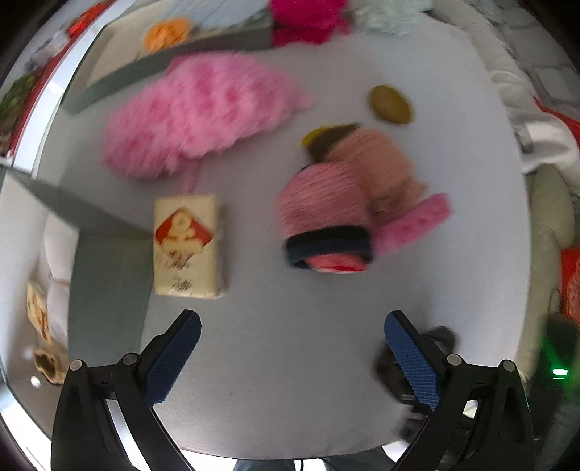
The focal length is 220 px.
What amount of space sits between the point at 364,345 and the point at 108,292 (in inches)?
7.95

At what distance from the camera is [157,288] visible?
0.479 ft

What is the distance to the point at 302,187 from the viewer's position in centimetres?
13.6

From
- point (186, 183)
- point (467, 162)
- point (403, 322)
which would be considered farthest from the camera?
point (467, 162)

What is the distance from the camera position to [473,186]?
0.639ft

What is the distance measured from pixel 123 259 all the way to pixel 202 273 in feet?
0.189

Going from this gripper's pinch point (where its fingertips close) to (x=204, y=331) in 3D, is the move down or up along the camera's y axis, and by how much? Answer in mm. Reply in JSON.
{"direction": "down", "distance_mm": 35}

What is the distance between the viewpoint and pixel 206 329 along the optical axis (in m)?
0.169

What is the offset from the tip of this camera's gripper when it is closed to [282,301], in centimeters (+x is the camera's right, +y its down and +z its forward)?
(-0.7, 0.8, 4.4)

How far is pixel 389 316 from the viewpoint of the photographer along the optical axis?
0.331ft

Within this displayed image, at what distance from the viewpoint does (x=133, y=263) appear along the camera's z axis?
12.4 cm

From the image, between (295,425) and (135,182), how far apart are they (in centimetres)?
28.2

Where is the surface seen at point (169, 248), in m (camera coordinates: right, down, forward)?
(-0.088, 0.000, 0.144)

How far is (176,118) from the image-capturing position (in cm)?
11.0

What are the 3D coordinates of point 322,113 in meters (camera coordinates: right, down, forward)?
(0.028, -0.125, 0.179)

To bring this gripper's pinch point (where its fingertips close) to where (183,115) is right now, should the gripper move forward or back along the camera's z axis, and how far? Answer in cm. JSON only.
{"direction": "back", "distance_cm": 2.1}

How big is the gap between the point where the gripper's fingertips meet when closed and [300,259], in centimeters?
3.1

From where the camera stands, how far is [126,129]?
10.7cm

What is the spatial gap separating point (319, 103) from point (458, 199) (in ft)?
0.586

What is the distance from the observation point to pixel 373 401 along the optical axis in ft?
0.594

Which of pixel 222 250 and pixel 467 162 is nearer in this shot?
pixel 222 250

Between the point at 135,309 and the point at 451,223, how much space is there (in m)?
0.306

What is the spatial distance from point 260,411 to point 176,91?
0.266m

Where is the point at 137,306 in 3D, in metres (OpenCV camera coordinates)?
(-0.124, 0.046, 0.143)

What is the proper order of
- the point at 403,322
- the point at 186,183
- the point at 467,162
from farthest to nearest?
the point at 467,162 > the point at 186,183 > the point at 403,322

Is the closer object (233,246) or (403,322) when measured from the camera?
(403,322)

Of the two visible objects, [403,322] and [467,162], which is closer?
[403,322]
